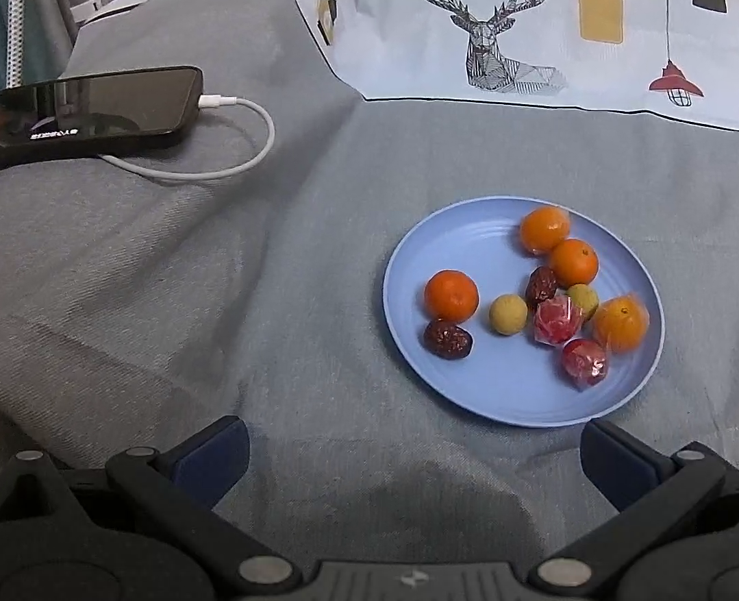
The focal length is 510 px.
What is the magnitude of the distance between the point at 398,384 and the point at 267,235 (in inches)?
5.77

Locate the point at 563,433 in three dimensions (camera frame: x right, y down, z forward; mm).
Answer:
(120, 84, 295)

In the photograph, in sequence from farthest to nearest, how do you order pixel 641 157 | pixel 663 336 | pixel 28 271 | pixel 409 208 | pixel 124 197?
pixel 641 157 > pixel 409 208 > pixel 663 336 > pixel 124 197 > pixel 28 271

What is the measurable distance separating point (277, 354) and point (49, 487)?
0.259 m

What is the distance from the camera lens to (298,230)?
1.338ft

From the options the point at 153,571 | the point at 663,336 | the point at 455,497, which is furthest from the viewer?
the point at 663,336

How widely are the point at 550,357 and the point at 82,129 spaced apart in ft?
1.083

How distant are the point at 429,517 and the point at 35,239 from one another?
25.4cm

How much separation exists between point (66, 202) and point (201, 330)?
0.101 metres

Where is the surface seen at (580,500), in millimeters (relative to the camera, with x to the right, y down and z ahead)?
(123, 120, 269)

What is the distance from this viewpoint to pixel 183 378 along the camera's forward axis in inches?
9.27

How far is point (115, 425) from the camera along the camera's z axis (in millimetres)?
192

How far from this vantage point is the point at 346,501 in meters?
0.273

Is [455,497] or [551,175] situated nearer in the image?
[455,497]

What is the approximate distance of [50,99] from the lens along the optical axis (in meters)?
0.264

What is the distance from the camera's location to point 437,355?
0.335 metres

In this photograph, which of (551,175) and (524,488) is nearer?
(524,488)

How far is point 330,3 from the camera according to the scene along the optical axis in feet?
1.665

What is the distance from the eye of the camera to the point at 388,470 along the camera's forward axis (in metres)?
0.282

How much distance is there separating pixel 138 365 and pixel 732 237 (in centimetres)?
48.9

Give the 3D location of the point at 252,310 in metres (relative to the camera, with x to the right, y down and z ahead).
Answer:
(-0.082, 0.007, 0.349)

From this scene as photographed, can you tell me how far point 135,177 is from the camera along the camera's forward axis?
0.249m

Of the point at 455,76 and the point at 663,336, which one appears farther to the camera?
the point at 455,76
